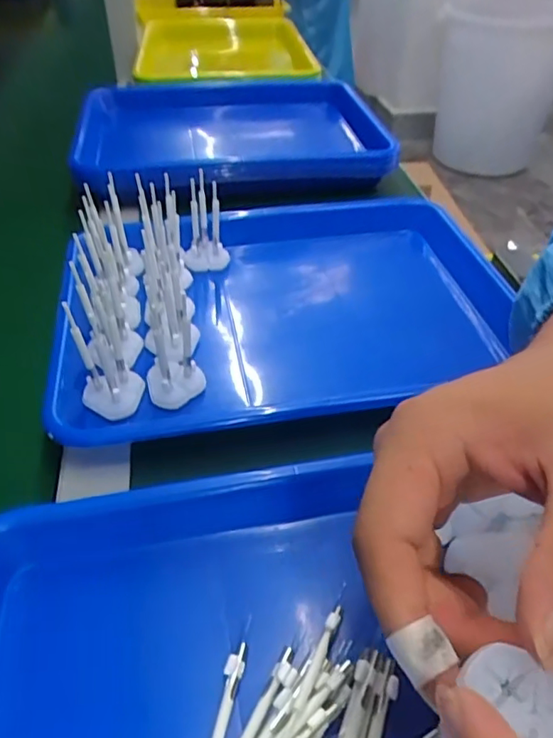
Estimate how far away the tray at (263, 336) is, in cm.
41.7
